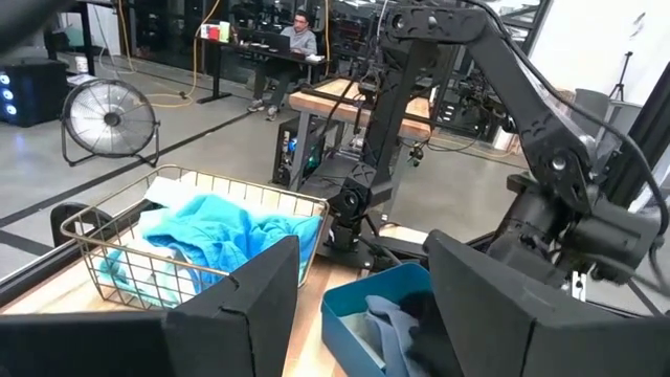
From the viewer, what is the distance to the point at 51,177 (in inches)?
83.80

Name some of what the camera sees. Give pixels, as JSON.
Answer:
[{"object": "wire basket", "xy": [158, 214]}]

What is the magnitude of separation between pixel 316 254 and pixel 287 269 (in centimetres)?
51.3

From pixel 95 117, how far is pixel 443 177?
3002mm

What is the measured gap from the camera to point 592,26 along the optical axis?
3.825 m

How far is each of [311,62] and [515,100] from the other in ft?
12.316

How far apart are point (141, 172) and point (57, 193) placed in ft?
1.686

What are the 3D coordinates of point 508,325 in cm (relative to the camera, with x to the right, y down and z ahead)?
(3.4, 2.6, 6.6)

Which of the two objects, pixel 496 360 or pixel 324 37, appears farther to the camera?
pixel 324 37

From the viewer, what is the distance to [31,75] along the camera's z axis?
2.615m

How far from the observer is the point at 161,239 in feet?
1.328

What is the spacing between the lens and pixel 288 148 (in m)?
2.439

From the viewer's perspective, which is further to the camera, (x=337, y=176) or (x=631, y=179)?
(x=337, y=176)

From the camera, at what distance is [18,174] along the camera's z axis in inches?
82.52

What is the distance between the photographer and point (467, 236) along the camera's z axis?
8.206 feet

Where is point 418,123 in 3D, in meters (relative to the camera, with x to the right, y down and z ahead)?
(0.421, -0.357, 1.760)

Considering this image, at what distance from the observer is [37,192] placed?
6.465ft

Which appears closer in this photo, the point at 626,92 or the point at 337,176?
the point at 337,176
